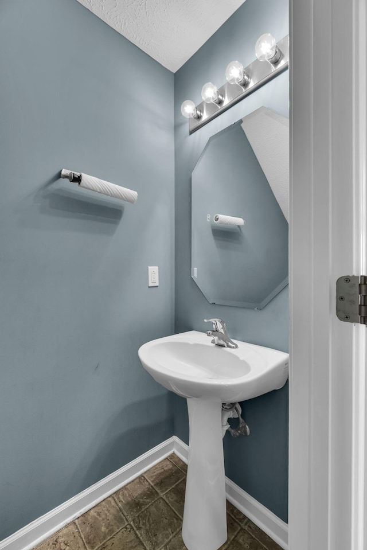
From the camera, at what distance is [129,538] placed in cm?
109

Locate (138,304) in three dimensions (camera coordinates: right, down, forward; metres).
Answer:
(-0.25, 0.16, 1.46)

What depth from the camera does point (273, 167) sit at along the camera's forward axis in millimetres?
1123

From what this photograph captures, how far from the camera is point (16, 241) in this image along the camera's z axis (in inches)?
41.1

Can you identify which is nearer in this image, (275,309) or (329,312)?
(329,312)

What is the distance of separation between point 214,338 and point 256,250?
0.46 meters

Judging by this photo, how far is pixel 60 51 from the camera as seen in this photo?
3.75 ft

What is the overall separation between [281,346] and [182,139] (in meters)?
1.29

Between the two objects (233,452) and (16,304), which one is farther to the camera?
(233,452)

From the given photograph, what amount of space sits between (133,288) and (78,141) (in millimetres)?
756

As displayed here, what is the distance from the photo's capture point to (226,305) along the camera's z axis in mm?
1333

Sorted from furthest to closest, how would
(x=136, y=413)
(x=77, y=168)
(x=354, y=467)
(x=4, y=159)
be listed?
(x=136, y=413) → (x=77, y=168) → (x=4, y=159) → (x=354, y=467)

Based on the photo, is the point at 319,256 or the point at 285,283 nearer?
the point at 319,256

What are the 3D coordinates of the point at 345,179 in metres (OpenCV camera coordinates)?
(0.28, -0.16, 0.44)

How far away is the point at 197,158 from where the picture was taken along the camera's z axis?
4.87 ft

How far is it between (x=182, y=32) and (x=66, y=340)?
165 cm

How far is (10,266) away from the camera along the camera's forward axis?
103 cm

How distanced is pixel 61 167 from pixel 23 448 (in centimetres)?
119

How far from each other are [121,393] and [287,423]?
0.82m

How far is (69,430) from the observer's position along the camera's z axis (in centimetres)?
119

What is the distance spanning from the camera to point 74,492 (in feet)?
3.94

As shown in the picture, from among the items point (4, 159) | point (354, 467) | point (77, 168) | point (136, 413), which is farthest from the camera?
point (136, 413)

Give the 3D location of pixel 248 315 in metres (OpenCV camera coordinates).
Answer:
(0.30, 0.19, 1.23)
